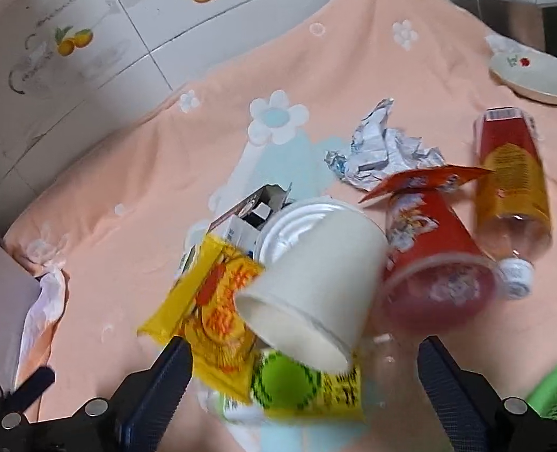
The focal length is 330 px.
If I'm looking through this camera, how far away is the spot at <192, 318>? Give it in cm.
It's roughly 19.9 centimetres from the lens.

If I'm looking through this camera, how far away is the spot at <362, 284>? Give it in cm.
It's roughly 17.5 centimetres from the lens.

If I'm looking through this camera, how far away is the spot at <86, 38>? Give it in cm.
It's roughly 39.6 centimetres from the lens.

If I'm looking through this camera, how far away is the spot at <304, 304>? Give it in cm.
It's roughly 15.4 centimetres from the lens.

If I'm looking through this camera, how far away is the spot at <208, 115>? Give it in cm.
It's roughly 49.7 centimetres from the lens.

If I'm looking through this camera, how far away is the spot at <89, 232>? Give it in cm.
It's roughly 54.8 centimetres from the lens.

